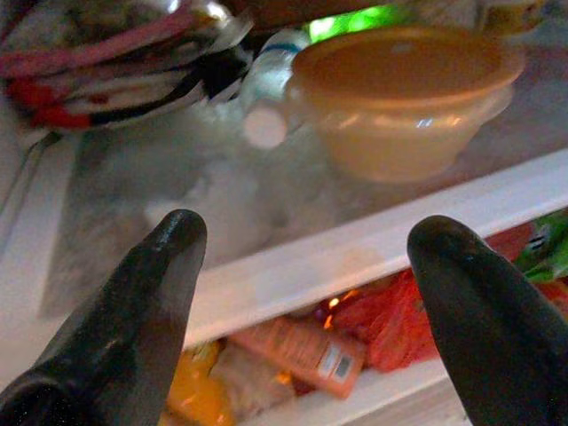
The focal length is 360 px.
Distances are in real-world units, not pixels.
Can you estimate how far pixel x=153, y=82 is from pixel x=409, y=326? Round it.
About 29 cm, straight-line.

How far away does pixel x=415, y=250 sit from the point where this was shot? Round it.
Around 10 cm.

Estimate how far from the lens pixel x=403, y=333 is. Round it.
I'd say 29 cm.

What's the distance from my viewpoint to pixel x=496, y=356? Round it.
6 cm.

